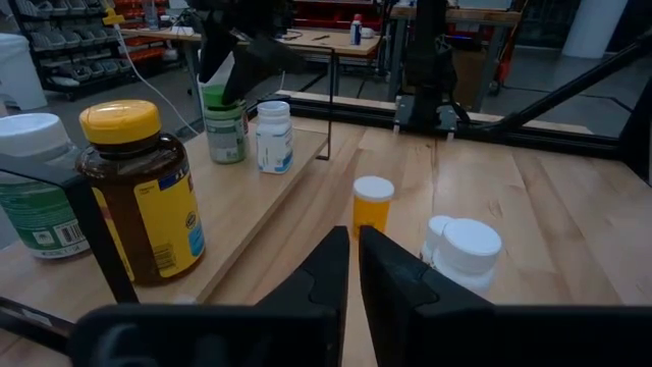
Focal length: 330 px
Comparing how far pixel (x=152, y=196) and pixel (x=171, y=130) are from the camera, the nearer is pixel (x=152, y=196).
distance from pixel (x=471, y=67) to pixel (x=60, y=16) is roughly 149 inches
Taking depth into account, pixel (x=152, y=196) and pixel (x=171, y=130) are 103 inches apart.
